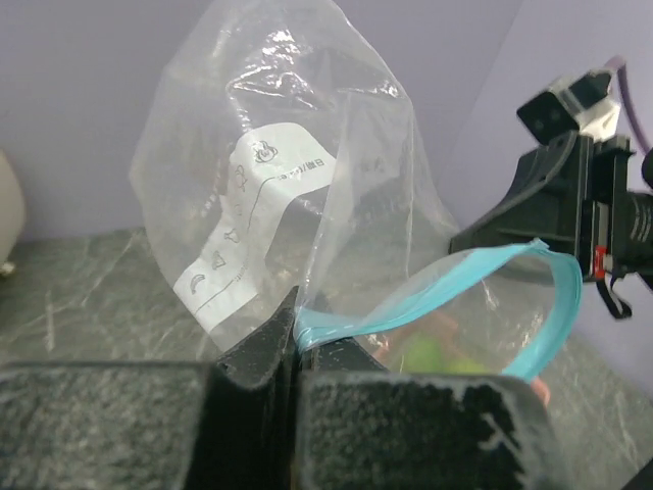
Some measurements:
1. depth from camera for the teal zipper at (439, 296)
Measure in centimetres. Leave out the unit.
8.4
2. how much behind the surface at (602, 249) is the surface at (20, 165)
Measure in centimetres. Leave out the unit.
30.7
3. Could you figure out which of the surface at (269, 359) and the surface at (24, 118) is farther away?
surface at (24, 118)
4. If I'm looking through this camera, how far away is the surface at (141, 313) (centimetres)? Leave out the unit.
57.9
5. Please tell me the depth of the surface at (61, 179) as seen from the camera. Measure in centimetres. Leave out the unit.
59.7
